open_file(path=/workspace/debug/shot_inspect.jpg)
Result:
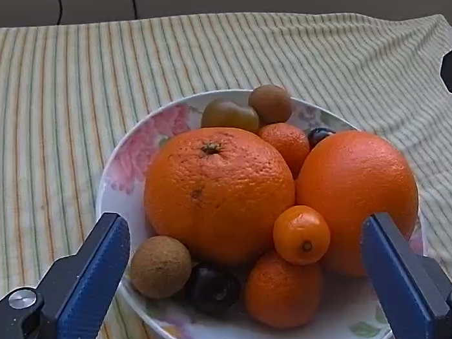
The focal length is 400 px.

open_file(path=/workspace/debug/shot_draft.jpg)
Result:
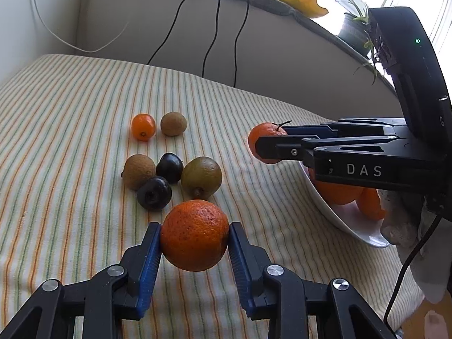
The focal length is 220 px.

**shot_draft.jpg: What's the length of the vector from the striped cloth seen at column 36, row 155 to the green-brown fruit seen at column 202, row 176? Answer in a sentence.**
In the real scene, the striped cloth seen at column 36, row 155 and the green-brown fruit seen at column 202, row 176 are separated by 14.2 centimetres, point to point.

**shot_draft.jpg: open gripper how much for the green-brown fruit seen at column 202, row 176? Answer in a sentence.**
The green-brown fruit seen at column 202, row 176 is roughly 3.4 centimetres across.

